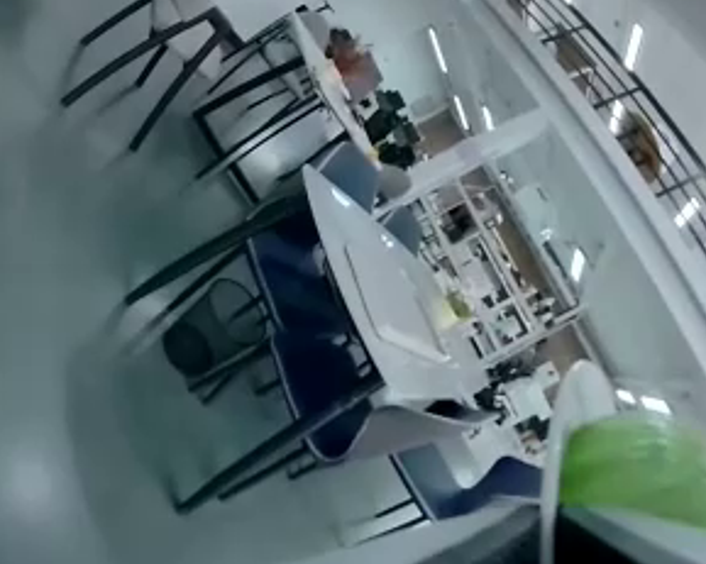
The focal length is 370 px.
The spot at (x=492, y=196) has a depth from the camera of 399 centimetres.
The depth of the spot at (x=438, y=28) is 609 centimetres.
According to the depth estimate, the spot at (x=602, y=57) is 385 centimetres from the camera.
